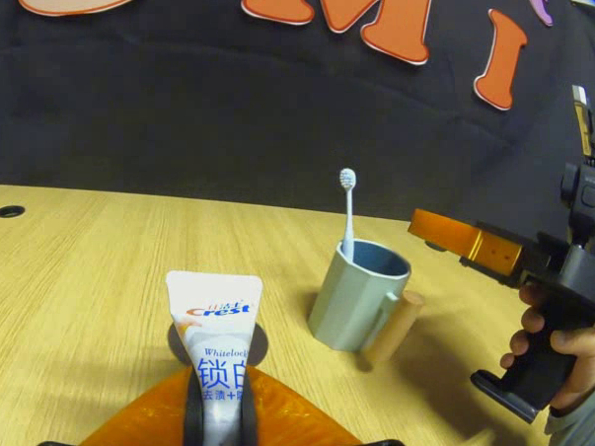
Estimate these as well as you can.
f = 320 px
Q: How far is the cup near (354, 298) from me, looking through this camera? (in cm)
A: Roughly 31.8 cm
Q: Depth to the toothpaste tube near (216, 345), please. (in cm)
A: Roughly 12.1 cm
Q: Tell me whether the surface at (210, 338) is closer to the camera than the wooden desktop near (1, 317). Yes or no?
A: Yes
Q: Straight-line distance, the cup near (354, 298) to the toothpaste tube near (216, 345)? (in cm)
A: Roughly 22.0 cm
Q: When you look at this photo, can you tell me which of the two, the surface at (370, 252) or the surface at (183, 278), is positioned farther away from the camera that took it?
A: The surface at (370, 252)
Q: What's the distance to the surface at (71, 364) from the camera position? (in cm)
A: Roughly 21.4 cm
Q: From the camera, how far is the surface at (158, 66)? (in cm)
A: Roughly 50.6 cm
